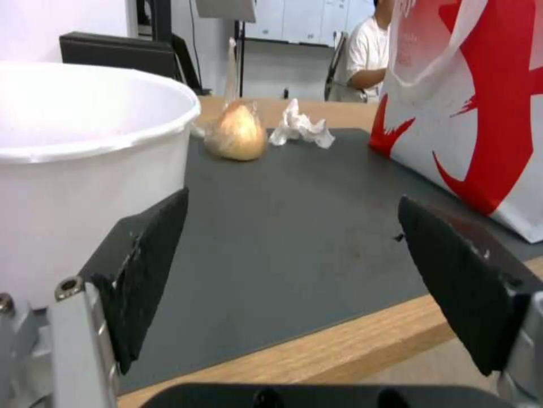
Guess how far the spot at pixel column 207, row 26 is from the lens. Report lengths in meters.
about 2.561 m

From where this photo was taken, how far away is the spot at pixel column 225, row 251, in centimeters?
about 25.5 cm

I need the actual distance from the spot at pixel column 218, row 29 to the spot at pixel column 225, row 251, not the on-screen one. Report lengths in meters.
about 2.714 m

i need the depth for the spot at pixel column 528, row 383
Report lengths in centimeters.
about 6.4 cm

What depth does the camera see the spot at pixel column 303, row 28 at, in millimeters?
about 2804 mm

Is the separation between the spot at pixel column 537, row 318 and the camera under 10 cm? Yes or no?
yes

